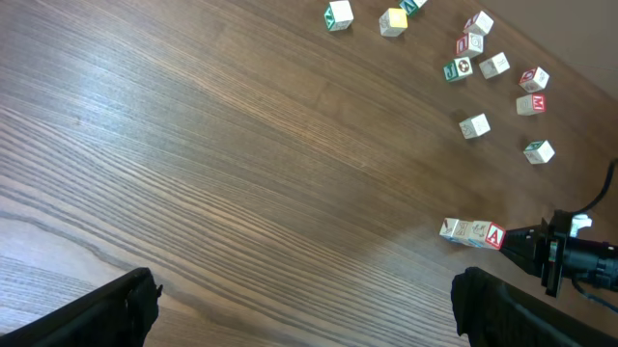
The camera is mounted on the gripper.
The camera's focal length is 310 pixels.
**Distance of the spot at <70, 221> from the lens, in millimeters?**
I'd say 365 millimeters.

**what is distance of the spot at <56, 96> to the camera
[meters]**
The camera is 0.37 meters from the spot at <56, 96>.

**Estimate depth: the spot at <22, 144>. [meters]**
It's about 0.36 meters away.

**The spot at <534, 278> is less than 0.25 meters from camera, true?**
No.

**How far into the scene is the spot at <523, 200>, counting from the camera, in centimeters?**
Depth: 56 centimeters.

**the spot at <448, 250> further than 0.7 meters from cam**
No.

